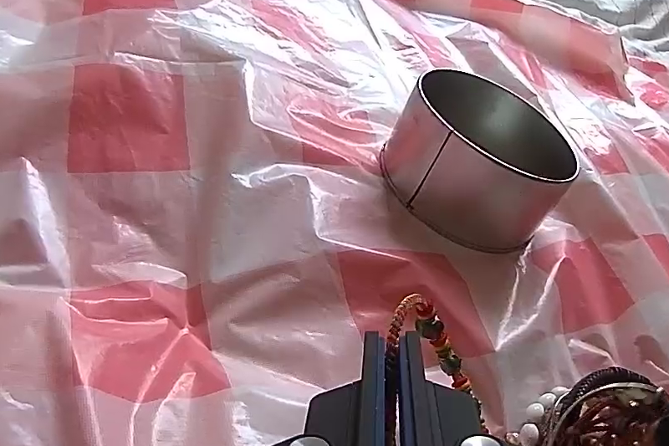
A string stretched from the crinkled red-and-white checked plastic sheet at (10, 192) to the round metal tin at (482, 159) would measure 20.4 cm.
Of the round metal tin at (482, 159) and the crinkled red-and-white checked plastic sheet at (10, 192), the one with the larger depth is the round metal tin.
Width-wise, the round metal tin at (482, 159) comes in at 9.0 cm.
